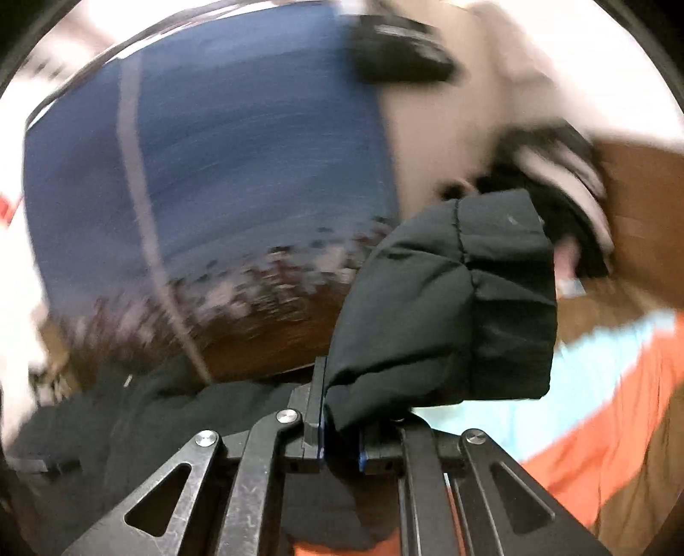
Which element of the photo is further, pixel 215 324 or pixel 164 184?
pixel 215 324

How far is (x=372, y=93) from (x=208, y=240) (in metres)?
0.72

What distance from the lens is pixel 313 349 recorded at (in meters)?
0.94

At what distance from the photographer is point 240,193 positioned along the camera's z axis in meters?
0.69

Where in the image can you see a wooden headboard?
[641, 213]

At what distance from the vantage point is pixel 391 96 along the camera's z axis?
711mm

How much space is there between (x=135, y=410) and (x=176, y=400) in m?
0.10

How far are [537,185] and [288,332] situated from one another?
3.264 feet

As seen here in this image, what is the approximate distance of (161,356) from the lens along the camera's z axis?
0.80 m

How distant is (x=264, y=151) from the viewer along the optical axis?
2.156 ft

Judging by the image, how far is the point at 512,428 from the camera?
0.913 ft

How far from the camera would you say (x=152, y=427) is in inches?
12.95

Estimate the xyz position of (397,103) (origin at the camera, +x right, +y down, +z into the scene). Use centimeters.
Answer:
(20.7, -68.0, 72.4)

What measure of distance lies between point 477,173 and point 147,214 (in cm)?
121.2

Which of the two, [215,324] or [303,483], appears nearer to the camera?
[303,483]

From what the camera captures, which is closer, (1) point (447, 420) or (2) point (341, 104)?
(1) point (447, 420)

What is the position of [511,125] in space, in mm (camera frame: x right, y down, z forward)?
(794, -784, 810)

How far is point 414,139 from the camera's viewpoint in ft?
2.59
